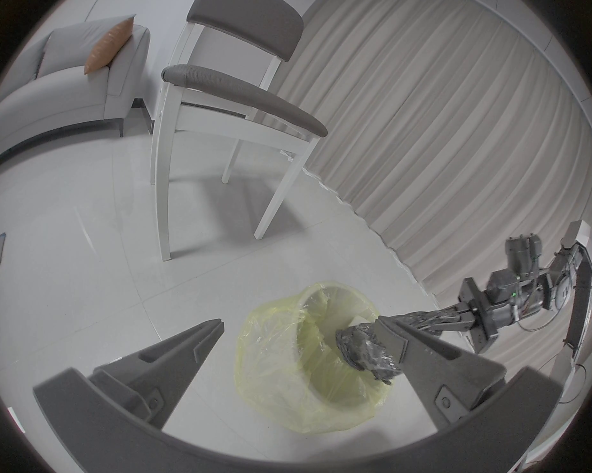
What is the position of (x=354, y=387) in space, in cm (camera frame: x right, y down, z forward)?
(9.1, 22.9, 18.8)

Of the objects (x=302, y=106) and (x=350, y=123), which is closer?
(x=350, y=123)

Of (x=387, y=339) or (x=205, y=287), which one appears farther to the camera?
(x=205, y=287)

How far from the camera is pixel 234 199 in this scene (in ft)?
2.363

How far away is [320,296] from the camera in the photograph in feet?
0.925

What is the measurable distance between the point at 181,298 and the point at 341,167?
58.14 inches

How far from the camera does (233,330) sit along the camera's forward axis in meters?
0.375

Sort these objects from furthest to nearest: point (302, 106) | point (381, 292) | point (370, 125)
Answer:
point (302, 106) → point (370, 125) → point (381, 292)

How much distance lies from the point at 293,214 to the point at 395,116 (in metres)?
1.201

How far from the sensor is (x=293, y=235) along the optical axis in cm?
76.6

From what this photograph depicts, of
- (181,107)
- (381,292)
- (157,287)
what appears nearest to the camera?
(181,107)

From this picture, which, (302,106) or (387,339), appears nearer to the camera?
(387,339)

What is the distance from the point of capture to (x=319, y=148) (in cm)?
143.5

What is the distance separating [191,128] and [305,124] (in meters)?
0.217

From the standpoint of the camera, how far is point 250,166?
1.033 meters

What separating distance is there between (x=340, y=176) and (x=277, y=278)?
1.225 meters

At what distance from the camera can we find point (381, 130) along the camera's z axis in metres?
1.146

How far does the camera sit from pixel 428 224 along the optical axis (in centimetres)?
110.8

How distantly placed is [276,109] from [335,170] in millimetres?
1302

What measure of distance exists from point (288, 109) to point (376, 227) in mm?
1326

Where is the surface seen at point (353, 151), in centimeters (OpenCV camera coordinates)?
(49.3, -73.0, 129.8)

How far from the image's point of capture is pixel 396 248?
132.7 cm

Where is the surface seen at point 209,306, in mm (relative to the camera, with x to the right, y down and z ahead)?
(-227, 182, 381)
